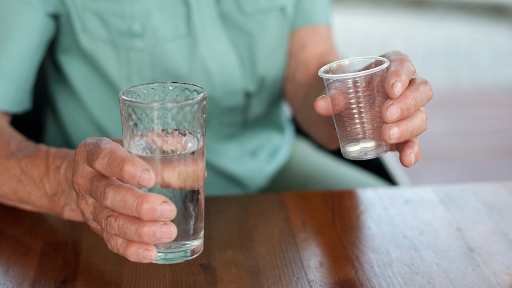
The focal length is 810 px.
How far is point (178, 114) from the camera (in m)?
0.66
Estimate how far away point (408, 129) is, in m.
0.74
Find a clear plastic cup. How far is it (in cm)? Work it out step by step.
Pixel: (357, 104)
Endpoints: (352, 58), (363, 159)
Size in the image = sqrt((363 - 352)^2 + (159 - 58)^2) = 102 px
True size ≈ 9.2 cm
Distance = focal length * true size / size in the image = 810 * 9.2 / 102 = 73.1 cm
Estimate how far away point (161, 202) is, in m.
0.65
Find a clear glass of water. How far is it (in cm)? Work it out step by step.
Pixel: (171, 154)
Endpoints: (158, 83), (191, 257)
Size in the image = sqrt((191 - 158)^2 + (257 - 83)^2) = 177 px
True size ≈ 14.7 cm
Distance = focal length * true size / size in the image = 810 * 14.7 / 177 = 67.3 cm
